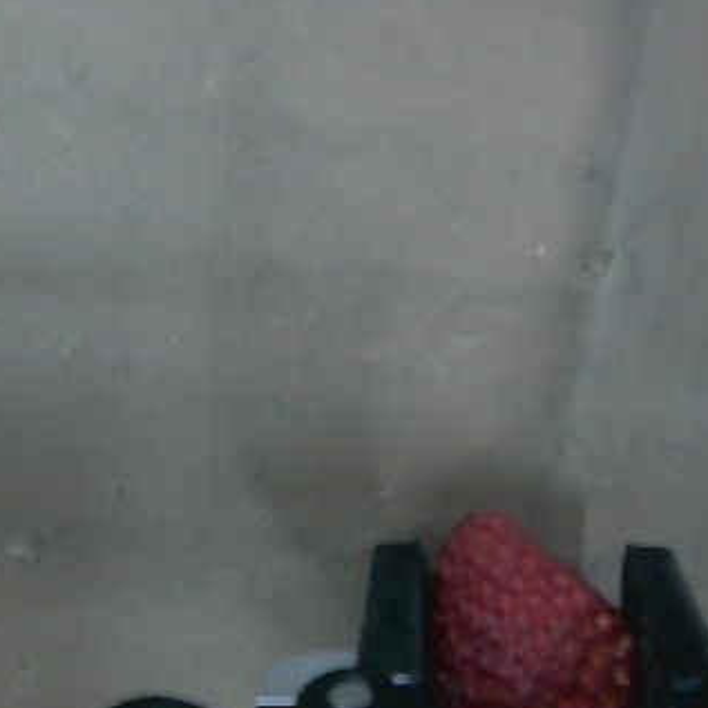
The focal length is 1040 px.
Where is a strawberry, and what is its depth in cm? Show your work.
Position in the image: (532, 646)
Edges: (435, 659), (629, 664)
Span in the image = √((629 − 435)² + (664 − 659)²) = 194 px
Real span ≈ 2.6 cm
Depth = focal length × real span ÷ span in the image = 1040 × 2.6 ÷ 194 = 13.9 cm
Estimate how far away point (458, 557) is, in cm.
14.8
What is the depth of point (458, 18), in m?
0.138
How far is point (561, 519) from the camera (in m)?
0.159
